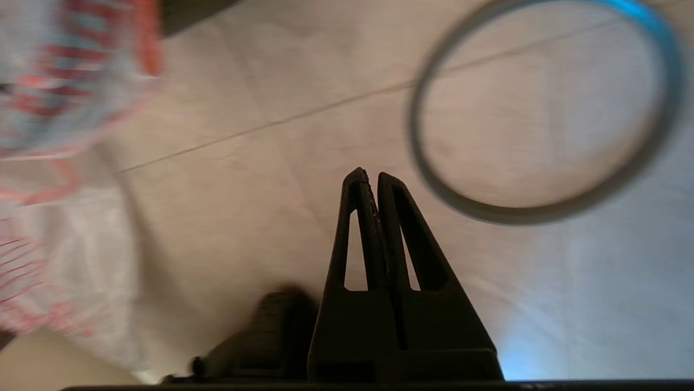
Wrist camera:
What's the range from the camera to the surface at (664,100)? No need to be exact.
Answer:
32 cm
What's the range from the camera to the surface at (312,206)? No need to be exact.
Answer:
49 cm
What's the range from the camera to the surface at (98,233)? No need to be exact.
Answer:
54 cm
What's the range from the camera to the surface at (245,123)? No need to be exact.
Answer:
43 cm
